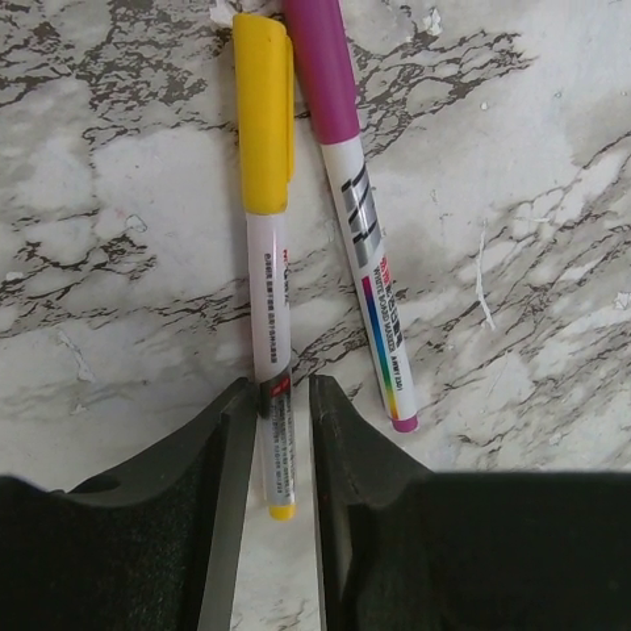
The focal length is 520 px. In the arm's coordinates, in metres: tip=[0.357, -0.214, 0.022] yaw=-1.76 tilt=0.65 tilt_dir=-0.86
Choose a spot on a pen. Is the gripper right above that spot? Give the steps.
Pen: at (317, 32)
Spot straight below the gripper: (281, 386)
Gap right in the picture ≈ 0.008 m
Gap up in the picture ≈ 0.090 m
Picture right, in the arm's axes = (cos(yaw), sin(yaw)) = (cos(-1.76), sin(-1.76)) = (-0.188, -0.982)
Picture up, in the arm's axes = (-sin(yaw), cos(yaw)) = (0.982, -0.188)
Move = gap right · picture right + gap up · picture up = 0.008 · (-0.188, -0.982) + 0.090 · (0.982, -0.188) = (0.087, -0.025) m
Target = tip + move = (0.357, -0.214) + (0.087, -0.025) = (0.444, -0.239) m
Length of the move = √(0.087² + (-0.025)²) = 0.091 m
Lined up (within 0.02 m)? 0.091 ≥ 0.02, so no
